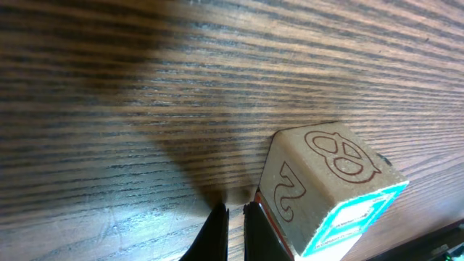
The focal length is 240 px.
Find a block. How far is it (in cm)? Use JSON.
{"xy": [330, 185], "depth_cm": 6.4}
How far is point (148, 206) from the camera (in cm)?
7.9
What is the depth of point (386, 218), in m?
0.209
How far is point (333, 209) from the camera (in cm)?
6.1
